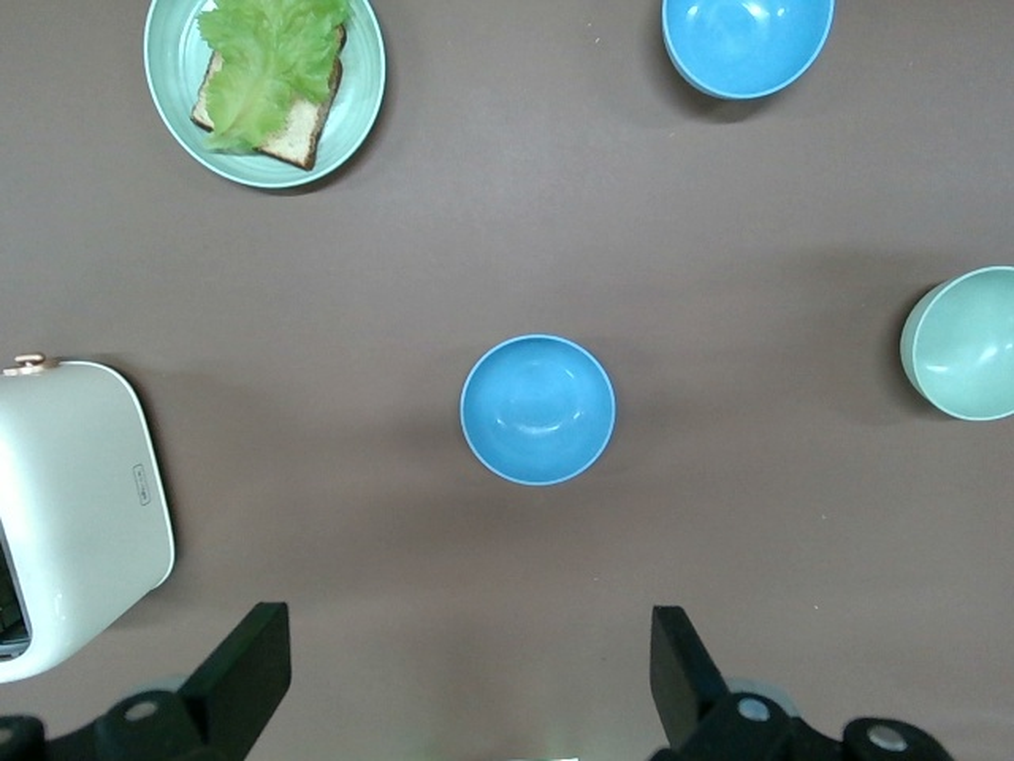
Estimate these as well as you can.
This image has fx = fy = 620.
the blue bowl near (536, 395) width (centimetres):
13.7
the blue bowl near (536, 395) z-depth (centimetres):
56.8
